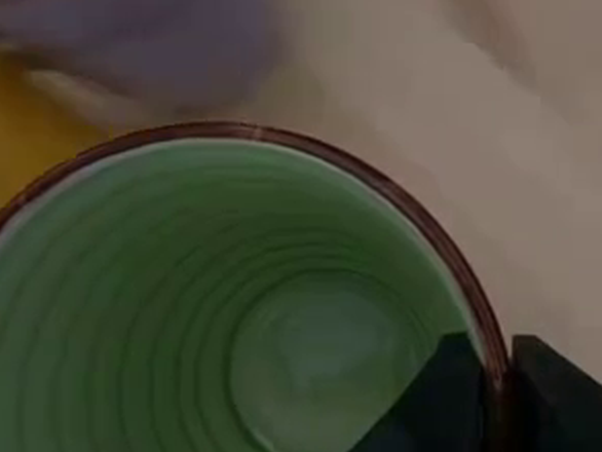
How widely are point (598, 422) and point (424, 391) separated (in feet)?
0.07

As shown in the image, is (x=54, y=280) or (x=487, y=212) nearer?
(x=54, y=280)

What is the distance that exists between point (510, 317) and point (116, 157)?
147 millimetres

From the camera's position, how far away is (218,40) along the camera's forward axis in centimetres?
21.3

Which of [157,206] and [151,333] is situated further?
[151,333]

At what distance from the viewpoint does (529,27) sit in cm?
38.1

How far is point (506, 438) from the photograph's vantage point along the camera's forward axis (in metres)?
0.09

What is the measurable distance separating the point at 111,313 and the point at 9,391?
2.2 centimetres

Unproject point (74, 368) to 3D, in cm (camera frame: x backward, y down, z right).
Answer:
(-13.6, 2.7, -4.2)

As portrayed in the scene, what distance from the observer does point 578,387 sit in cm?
7.8

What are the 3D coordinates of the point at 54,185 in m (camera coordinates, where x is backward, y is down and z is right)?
(-0.110, -0.006, -0.036)

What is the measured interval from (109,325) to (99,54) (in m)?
0.09

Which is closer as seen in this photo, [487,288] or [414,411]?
[414,411]

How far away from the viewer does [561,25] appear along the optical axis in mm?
374

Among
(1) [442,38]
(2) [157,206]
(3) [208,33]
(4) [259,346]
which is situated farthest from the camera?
(1) [442,38]

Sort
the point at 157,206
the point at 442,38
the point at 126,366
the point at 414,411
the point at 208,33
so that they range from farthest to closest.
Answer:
the point at 442,38, the point at 208,33, the point at 126,366, the point at 157,206, the point at 414,411

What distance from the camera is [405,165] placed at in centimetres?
23.5

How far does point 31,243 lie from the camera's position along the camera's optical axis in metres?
0.12

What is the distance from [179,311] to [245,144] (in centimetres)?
5.8

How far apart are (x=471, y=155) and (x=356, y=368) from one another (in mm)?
98

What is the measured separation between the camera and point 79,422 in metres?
0.14

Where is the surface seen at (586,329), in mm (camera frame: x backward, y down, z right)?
(-203, 34, 93)

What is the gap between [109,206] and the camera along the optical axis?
4.65 inches
